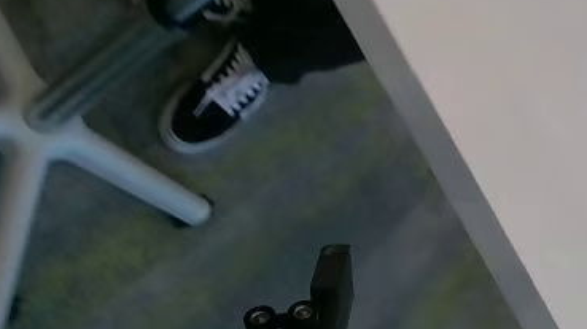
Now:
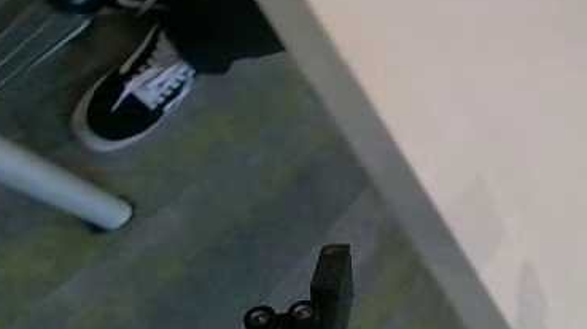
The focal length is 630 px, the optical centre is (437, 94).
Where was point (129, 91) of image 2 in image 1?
[210, 98]
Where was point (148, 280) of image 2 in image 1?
[223, 273]
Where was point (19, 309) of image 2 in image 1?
[112, 292]
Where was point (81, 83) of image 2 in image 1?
[168, 90]
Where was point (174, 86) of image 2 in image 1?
[250, 95]
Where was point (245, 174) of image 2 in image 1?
[312, 178]
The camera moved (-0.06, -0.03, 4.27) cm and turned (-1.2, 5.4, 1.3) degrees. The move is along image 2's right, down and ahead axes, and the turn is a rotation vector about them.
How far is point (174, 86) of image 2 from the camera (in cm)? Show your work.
Match in image 1: (250, 95)
Lens distortion: small
Corrected for the turn = (250, 95) rotated by (1.2, -5.4, -1.3) degrees = (183, 87)
Parallax in x = 183 − 174 = 9 px, too small to triangulate
Estimated depth ≈ 92.9 cm
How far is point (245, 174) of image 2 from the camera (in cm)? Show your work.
Match in image 1: (312, 178)
Lens distortion: small
Corrected for the turn = (312, 178) rotated by (1.2, -5.4, -1.3) degrees = (251, 170)
Parallax in x = 251 − 245 = 6 px, too small to triangulate
Estimated depth ≈ 108.2 cm
